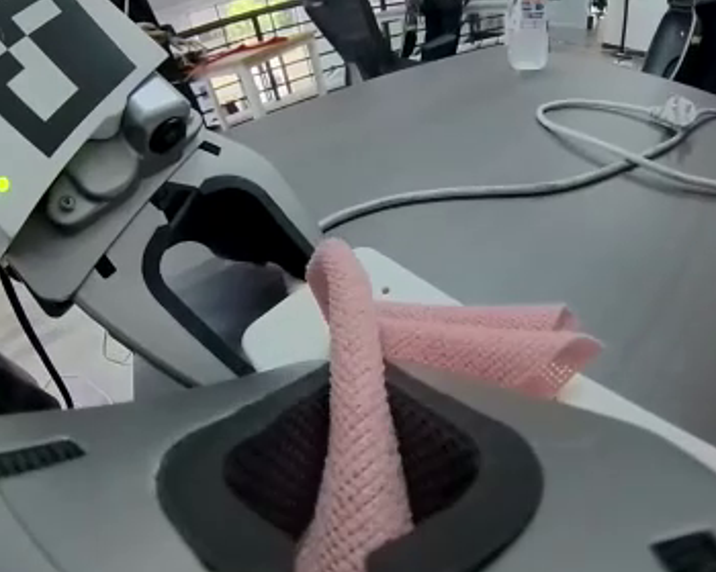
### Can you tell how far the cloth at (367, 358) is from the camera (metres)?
0.098 m.

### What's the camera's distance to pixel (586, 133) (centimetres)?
25.4 cm.

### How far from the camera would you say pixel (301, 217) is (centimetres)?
17.1 cm.

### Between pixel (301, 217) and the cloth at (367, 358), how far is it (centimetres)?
10.1 cm.

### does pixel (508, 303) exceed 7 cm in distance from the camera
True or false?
True.

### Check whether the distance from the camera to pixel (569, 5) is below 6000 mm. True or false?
True.

